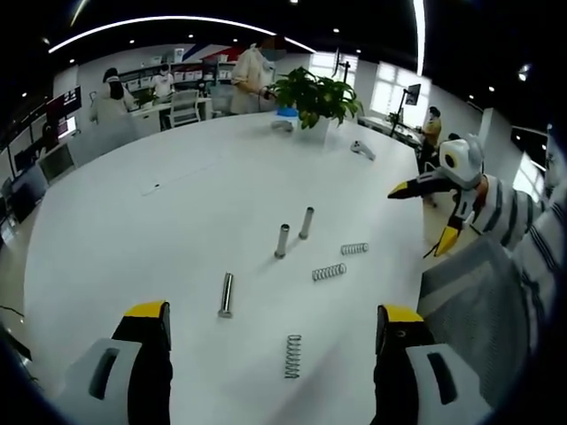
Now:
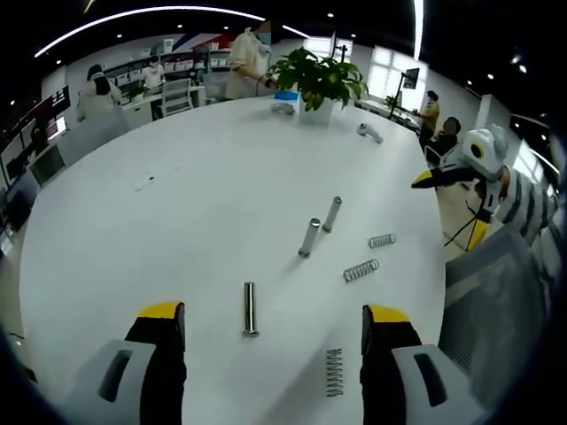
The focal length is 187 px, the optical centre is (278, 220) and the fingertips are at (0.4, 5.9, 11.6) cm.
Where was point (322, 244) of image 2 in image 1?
[297, 248]
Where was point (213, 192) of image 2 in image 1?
[210, 201]
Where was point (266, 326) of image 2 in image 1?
[239, 310]
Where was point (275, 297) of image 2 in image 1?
[249, 287]
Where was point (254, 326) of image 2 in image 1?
[229, 307]
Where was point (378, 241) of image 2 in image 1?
[351, 248]
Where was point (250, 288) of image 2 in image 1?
[230, 278]
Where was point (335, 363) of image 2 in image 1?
[294, 348]
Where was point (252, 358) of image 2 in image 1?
[225, 335]
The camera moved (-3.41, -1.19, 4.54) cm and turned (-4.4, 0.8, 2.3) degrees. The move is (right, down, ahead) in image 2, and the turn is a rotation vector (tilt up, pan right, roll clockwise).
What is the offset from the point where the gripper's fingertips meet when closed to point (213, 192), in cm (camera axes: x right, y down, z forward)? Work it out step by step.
In image 1: (210, 201)
Lens distortion: small
Corrected for the turn = (210, 201) rotated by (4.4, -0.8, -2.3) degrees = (205, 189)
Disparity in x = 205 - 213 = -8 px, too small to triangulate
Depth by eye: about 31.3 cm
Right of the camera: about -11.2 cm
Down from the camera: about -4.9 cm
From the fingertips = (right, down, depth) - fingertips = (-11.2, -4.9, 31.3) - (0.4, 5.9, 11.6) = (-11.6, -10.8, 19.7) cm
Between the fingers? no
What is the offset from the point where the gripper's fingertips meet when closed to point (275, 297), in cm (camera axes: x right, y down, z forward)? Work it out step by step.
In image 1: (249, 287)
Lens distortion: small
Corrected for the turn = (249, 287) rotated by (4.4, -0.8, -2.3) degrees = (249, 272)
Disparity in x = 249 - 275 = -26 px
Pixels from centre = 249 - 278 = -29 px
Depth = (focal length * move right - pixels from centre * move ahead) / disparity = (187 * (-3.41) - (-29) * 4.54) / (-26) = (-637.67 - (-131.66)) / (-26) = -506.01 / (-26) = 19.5 cm
Right of the camera: about -0.3 cm
Down from the camera: about 8.5 cm
From the fingertips = (right, down, depth) - fingertips = (-0.3, 8.5, 19.5) - (0.4, 5.9, 11.6) = (-0.7, 2.6, 7.9) cm
Between the fingers? no
